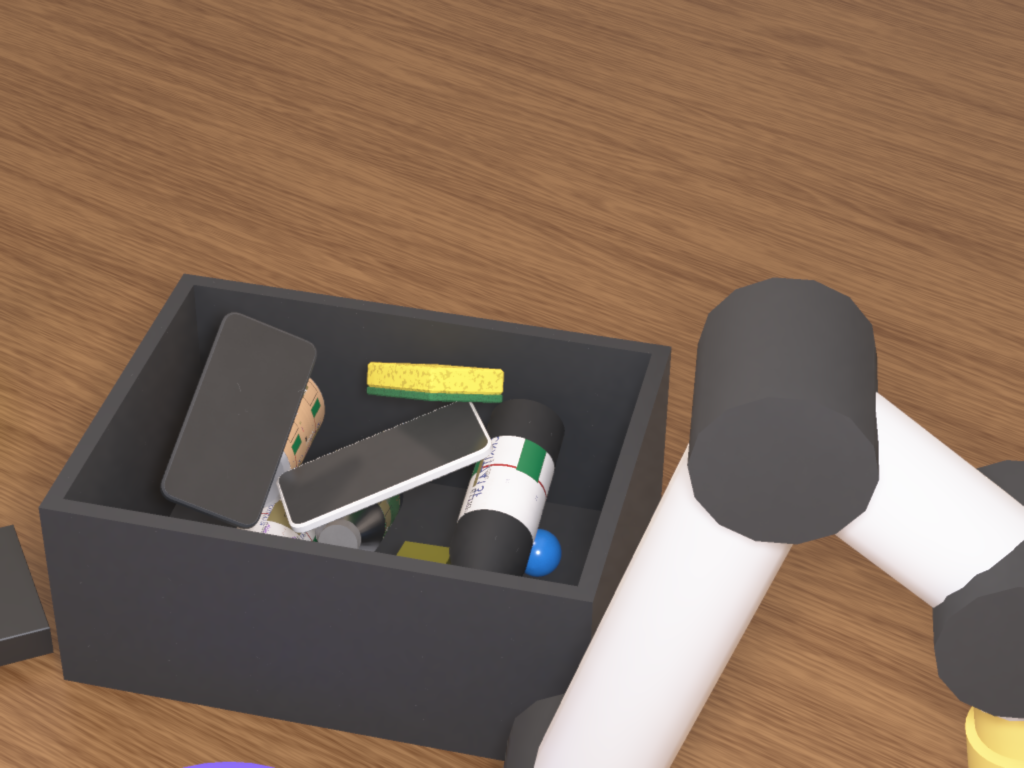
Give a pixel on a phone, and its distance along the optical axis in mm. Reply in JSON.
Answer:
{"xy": [239, 421], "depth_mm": 1727}

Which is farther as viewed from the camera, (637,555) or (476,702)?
(476,702)

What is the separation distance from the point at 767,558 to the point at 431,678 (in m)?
0.40

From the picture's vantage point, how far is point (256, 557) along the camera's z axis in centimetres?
160.1

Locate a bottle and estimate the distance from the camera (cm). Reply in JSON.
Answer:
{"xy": [508, 489], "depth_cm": 173.3}

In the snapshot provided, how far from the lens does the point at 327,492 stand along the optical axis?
67.20 inches

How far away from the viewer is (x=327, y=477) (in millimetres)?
1723

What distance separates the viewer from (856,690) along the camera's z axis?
1728mm

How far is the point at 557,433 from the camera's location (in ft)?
5.89

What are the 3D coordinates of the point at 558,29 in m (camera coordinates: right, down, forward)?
(0.051, -0.391, 2.536)

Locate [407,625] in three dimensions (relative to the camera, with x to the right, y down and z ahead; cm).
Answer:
(-7.3, 16.9, 160.6)

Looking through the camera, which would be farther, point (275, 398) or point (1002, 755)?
point (275, 398)

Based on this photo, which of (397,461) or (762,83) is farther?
(762,83)

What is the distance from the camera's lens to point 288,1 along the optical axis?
8.463 ft

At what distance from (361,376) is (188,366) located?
14.1cm

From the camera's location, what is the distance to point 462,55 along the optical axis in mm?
2487

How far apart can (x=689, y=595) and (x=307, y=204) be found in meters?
1.01

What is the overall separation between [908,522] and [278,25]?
1.43 m

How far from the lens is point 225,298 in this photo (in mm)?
1843
